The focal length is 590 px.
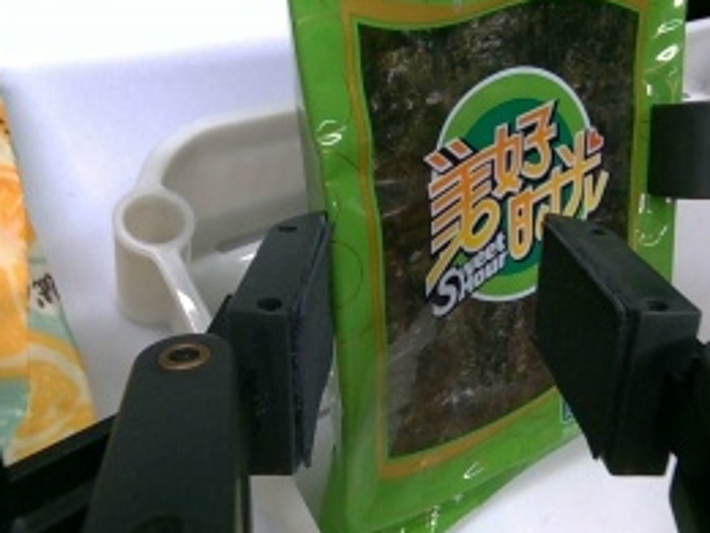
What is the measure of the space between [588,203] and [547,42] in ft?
0.130

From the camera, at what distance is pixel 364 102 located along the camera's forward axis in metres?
0.094

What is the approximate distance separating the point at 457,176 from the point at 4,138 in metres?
0.111

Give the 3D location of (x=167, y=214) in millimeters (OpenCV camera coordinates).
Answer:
(-40, -11, 131)

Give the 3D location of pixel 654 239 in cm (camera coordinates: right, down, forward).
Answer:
(8.0, -0.7, 15.2)

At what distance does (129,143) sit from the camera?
182 mm

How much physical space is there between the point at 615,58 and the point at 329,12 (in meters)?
0.080

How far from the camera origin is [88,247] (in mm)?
163

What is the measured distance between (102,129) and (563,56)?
0.435ft

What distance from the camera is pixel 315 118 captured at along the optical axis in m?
0.091

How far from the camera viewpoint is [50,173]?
0.557ft

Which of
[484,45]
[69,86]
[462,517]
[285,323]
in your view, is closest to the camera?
[285,323]

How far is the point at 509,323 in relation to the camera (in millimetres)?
128

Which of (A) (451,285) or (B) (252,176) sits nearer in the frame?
(A) (451,285)

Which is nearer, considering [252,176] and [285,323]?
[285,323]

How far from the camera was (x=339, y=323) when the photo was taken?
0.103m

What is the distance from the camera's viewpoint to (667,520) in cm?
17.3

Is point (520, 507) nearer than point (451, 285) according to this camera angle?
No

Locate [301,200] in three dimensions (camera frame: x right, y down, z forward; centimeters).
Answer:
(-1.6, -2.0, 18.2)

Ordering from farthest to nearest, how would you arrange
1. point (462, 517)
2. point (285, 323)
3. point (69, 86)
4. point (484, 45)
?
point (69, 86) > point (462, 517) > point (484, 45) > point (285, 323)

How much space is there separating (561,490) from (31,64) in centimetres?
20.1

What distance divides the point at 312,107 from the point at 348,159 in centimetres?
1.0

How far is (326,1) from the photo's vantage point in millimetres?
86
